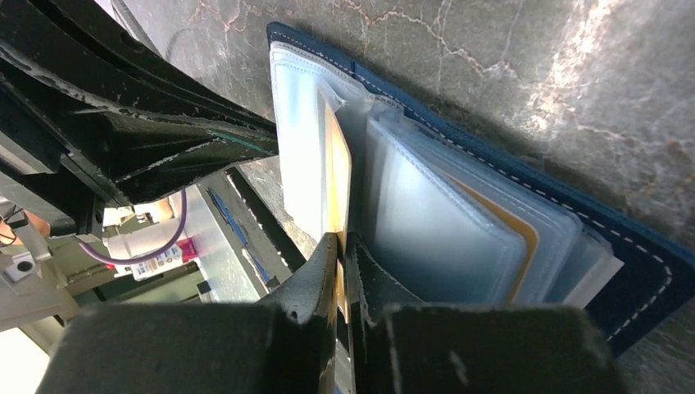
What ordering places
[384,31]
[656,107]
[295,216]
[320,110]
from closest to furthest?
[656,107] < [384,31] < [320,110] < [295,216]

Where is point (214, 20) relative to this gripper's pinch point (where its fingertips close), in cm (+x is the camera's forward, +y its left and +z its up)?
(7.7, 8.4, 13.2)

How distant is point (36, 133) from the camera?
4.53 inches

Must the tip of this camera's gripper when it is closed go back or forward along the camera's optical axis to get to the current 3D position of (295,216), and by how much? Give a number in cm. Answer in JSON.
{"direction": "forward", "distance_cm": 4.1}

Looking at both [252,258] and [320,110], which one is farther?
[252,258]

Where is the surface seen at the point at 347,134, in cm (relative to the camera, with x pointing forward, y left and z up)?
(12.5, -0.1, 2.3)

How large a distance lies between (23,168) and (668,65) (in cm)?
17.4

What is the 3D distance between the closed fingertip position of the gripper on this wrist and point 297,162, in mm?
45

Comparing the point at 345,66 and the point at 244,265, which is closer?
the point at 345,66

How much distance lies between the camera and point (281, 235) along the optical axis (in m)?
0.276

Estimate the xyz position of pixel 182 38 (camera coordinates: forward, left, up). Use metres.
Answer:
(0.307, 0.143, 0.140)

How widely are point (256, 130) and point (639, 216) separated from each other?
149mm

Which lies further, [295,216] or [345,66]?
[295,216]

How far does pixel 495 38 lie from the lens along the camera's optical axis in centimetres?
8.0

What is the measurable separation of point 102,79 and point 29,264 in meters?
0.947

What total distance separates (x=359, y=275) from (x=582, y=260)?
0.170ft

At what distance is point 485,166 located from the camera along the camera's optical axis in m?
0.092

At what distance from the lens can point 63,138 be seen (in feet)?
0.401

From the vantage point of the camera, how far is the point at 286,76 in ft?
0.492

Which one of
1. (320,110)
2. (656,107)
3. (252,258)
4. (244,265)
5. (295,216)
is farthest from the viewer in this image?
(244,265)

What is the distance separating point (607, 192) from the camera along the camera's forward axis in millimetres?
71

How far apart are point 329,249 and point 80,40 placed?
0.112 meters

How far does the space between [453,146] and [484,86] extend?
19 mm

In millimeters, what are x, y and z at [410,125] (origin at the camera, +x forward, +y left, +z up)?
(107, -20, 22)

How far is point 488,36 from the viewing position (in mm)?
81

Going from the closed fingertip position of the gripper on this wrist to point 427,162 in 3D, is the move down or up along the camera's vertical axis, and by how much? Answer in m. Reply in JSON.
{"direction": "up", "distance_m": 0.027}

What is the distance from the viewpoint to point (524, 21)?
0.073 metres
